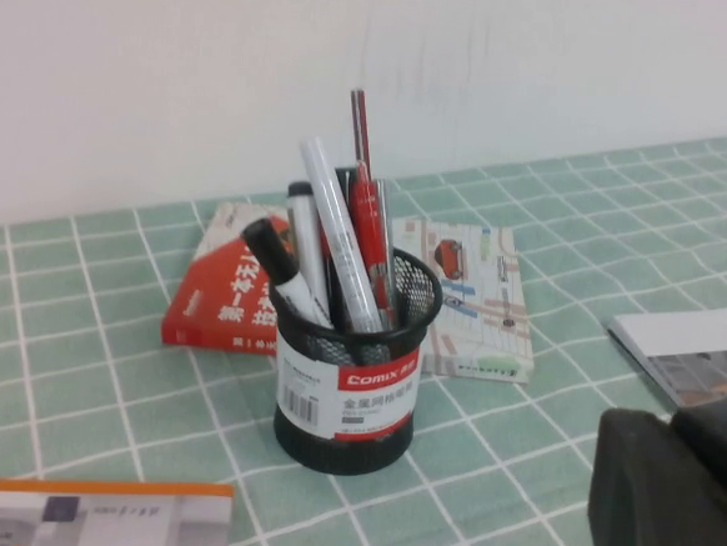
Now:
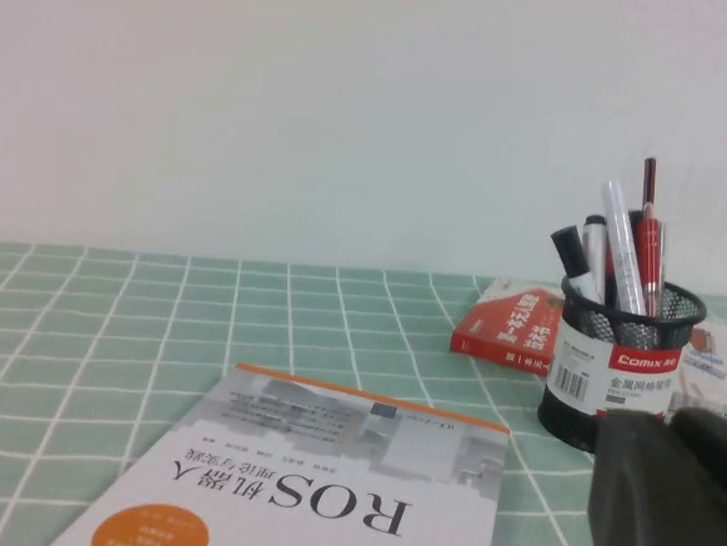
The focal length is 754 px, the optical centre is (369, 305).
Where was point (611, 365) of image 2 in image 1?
[341, 387]
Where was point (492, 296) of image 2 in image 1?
[213, 244]
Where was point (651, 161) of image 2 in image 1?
[360, 95]
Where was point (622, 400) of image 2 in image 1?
[360, 419]
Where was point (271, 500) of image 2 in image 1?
out of view
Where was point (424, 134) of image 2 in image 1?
[78, 37]
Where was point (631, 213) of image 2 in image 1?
[342, 173]
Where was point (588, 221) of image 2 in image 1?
[292, 192]
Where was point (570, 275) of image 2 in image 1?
[276, 282]
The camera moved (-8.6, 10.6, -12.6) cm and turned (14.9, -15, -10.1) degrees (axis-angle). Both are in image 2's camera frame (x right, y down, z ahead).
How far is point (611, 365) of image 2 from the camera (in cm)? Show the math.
In image 1: (341, 387)
Lens distortion: small
Corrected for the turn = (341, 387) rotated by (-14.9, 15, 10.1) degrees = (512, 612)
Shift in y = 612 − 365 = 247 px
Pixels from centre = 612 − 305 = 307 px
Depth = (focal length × move down − pixels from centre × move ahead) ÷ shift = (754 × 10.6 − 307 × (-12.6)) ÷ 247 = (7992.4 − (-3868.2)) ÷ 247 = 11860.6 ÷ 247 = 48.0 cm
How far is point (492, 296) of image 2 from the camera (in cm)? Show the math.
In image 1: (213, 244)
Lens distortion: small
Corrected for the turn = (213, 244) rotated by (-14.9, 15, 10.1) degrees = (408, 432)
Shift in y = 432 − 296 = 136 px
Pixels from centre = 432 − 305 = 127 px
Depth = (focal length × move down − pixels from centre × move ahead) ÷ shift = (754 × 10.6 − 127 × (-12.6)) ÷ 136 = (7992.4 − (-1600.2)) ÷ 136 = 9592.6 ÷ 136 = 70.5 cm
